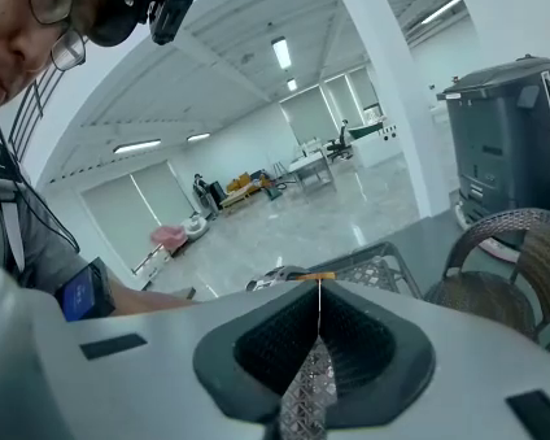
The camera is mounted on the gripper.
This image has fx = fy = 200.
Operator: What is the distance between the camera and pixel (x=374, y=192) in feet? Format: JSON
Robot: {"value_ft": 9.7}
Operator: What is the distance between the camera and pixel (x=440, y=212) in feet? Format: JSON
Robot: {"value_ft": 4.3}
Operator: What is the distance between the camera and pixel (x=362, y=181) in feet? Format: JSON
Robot: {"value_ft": 11.6}
Operator: What is the distance between the camera and pixel (x=135, y=208) in feet? Format: JSON
Robot: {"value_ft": 15.8}
Operator: What is the distance between the camera and pixel (x=156, y=238) in feet? Format: JSON
Robot: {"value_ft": 16.4}
Operator: What is the distance between the camera and pixel (x=467, y=69) in feet? Format: JSON
Robot: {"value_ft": 7.4}
